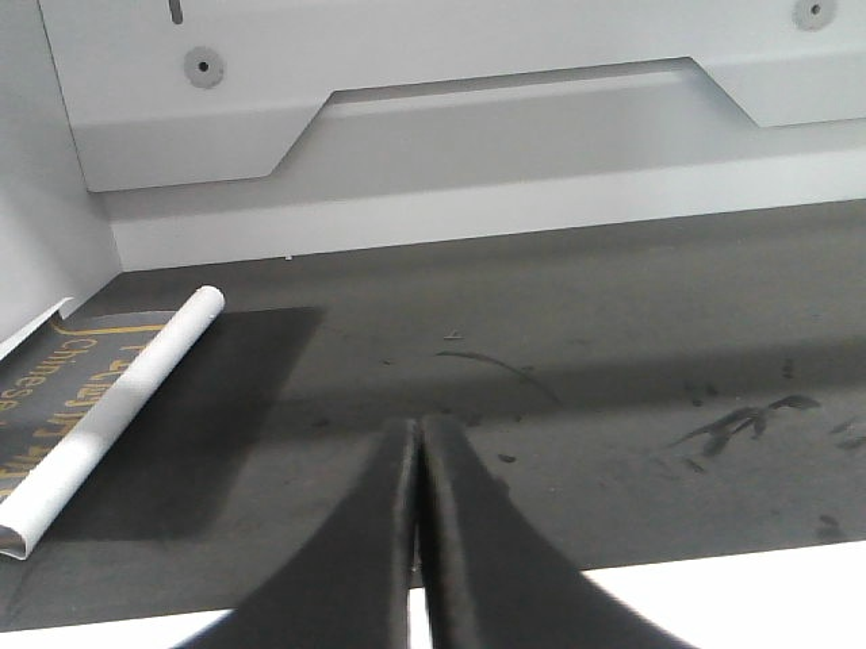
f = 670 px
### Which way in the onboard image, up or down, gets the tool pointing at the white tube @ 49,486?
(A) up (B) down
(B)

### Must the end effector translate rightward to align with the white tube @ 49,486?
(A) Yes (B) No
(B)

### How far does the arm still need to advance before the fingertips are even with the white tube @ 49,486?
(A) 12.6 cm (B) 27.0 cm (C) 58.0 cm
(B)

